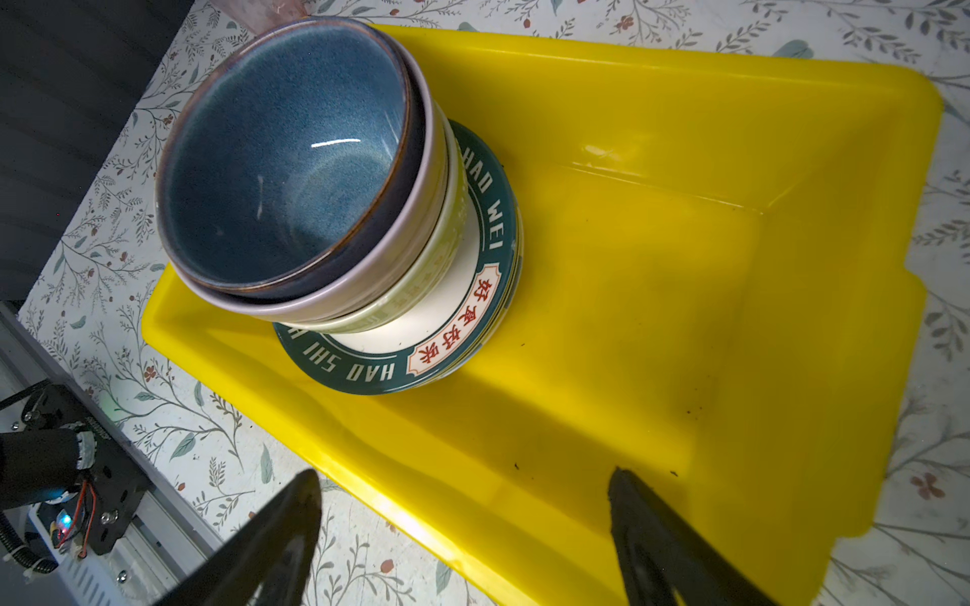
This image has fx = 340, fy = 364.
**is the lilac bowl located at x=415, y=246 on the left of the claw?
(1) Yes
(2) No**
1

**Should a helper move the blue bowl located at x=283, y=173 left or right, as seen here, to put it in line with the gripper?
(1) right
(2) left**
1

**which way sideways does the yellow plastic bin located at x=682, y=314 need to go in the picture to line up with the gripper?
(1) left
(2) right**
1

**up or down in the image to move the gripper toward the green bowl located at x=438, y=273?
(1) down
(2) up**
2

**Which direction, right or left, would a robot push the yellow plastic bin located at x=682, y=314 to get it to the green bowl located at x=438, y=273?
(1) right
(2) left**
2

